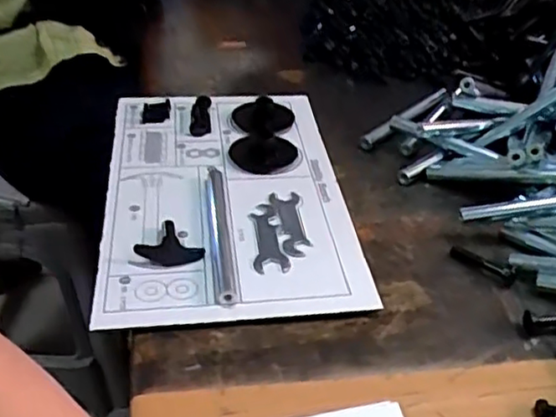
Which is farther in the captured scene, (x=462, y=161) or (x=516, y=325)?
(x=462, y=161)

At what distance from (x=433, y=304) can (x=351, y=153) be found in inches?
9.33

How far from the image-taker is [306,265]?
560 millimetres

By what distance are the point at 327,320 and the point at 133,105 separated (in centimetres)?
39.4

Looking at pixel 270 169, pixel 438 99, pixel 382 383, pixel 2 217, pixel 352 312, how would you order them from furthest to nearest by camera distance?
pixel 2 217 → pixel 438 99 → pixel 270 169 → pixel 352 312 → pixel 382 383

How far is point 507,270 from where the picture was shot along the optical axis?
0.559 metres

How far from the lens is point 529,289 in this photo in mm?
547

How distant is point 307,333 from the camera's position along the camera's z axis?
50.2 centimetres

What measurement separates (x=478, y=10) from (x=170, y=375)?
75.2 centimetres

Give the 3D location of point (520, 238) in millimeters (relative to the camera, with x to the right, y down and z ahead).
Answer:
(221, 27, 592)

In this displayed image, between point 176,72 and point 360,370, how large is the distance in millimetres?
584

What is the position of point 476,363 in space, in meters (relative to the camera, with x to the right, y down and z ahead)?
(0.148, 0.116, 0.485)

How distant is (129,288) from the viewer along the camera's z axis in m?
0.523

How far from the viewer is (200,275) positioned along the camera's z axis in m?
0.543

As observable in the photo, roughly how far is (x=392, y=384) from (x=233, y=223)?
0.210m

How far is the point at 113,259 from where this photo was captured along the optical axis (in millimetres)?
550

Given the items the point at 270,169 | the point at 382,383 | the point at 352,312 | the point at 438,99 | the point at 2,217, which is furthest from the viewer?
the point at 2,217

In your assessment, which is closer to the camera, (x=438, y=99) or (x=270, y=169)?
(x=270, y=169)

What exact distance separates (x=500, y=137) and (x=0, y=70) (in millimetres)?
644

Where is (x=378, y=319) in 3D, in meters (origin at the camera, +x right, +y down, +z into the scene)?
(0.080, 0.087, 0.514)

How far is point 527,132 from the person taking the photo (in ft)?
2.320

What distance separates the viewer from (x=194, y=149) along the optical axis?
2.323 ft

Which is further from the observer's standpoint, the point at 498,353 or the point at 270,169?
the point at 270,169
